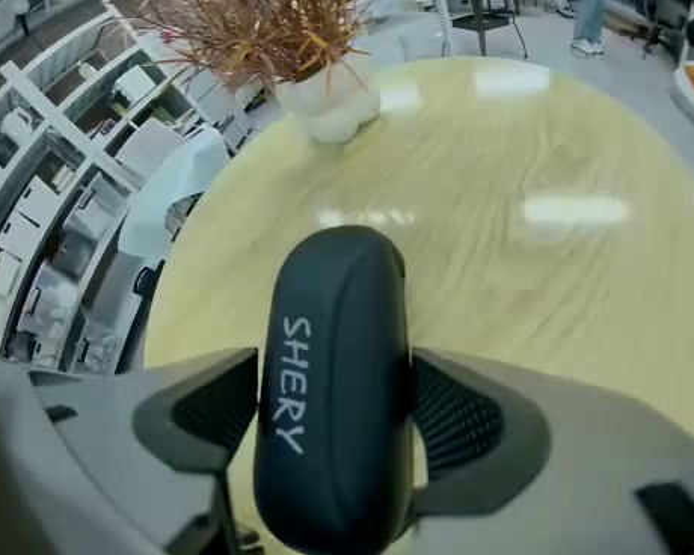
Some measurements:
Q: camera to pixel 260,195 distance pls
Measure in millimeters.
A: around 242 mm
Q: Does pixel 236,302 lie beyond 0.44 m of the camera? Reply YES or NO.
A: NO
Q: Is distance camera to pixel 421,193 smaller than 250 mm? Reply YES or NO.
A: YES
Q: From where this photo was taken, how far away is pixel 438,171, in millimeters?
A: around 163 mm
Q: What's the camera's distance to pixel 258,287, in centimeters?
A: around 18.9 cm
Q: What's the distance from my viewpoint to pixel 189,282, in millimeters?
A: around 234 mm
